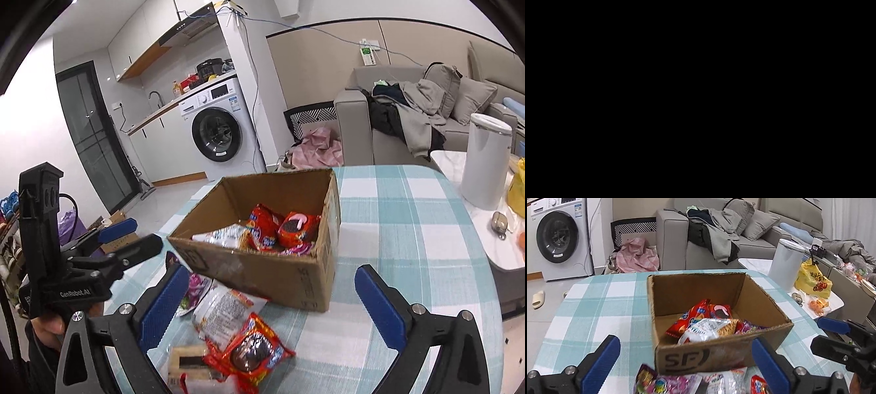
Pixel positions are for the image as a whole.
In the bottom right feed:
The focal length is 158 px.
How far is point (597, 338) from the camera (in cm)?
26.8
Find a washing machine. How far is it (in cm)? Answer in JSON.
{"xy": [559, 233], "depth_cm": 107.2}
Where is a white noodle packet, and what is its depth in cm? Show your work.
Position in the image: (708, 329)
Endpoints: (683, 333), (736, 324)
Span in pixels = √((736 - 683)² + (333 - 324)²) = 54 px
Physical span ≈ 7.3 cm
Distance = focal length · physical span / span in pixels = 158 · 7.3 / 54 = 21.4 cm
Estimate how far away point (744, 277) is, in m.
0.308
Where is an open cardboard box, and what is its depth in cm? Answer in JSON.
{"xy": [708, 356], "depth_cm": 17.7}
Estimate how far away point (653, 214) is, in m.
1.695
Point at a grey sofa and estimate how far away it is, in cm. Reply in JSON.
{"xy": [697, 255], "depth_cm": 126.1}
